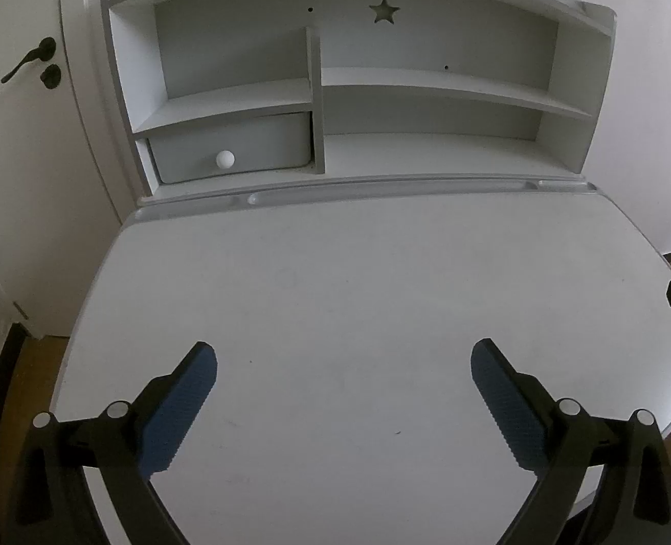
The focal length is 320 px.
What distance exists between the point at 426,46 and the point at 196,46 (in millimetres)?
373

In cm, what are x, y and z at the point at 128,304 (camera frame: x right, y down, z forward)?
(-20.2, 3.4, 25.8)

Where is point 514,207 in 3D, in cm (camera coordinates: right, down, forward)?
(23.5, -8.3, 36.0)

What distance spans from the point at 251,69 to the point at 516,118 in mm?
511

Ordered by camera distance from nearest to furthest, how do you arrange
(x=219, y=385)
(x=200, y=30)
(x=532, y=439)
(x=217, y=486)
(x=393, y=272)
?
(x=532, y=439), (x=217, y=486), (x=219, y=385), (x=393, y=272), (x=200, y=30)

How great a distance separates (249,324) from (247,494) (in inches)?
5.30

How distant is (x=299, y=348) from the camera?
0.760 ft

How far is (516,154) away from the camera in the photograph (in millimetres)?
478

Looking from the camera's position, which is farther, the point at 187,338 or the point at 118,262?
the point at 118,262

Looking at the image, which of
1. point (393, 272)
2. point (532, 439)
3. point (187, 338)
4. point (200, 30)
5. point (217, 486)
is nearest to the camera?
point (532, 439)

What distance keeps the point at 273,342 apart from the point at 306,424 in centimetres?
7.1

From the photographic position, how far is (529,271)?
28.1cm

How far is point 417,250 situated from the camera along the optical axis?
0.998ft

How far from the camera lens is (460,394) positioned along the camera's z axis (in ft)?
0.660

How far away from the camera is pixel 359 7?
351 millimetres

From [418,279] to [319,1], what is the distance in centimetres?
42.6

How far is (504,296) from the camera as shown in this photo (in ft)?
0.853

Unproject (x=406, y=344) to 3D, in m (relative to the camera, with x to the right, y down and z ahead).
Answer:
(0.054, 0.056, 0.232)

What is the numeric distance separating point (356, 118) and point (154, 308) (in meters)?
0.429

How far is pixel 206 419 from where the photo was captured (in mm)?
190

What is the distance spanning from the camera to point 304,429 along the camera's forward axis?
18.8 cm

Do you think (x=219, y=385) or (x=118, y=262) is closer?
(x=219, y=385)

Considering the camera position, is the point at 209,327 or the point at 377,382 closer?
the point at 377,382
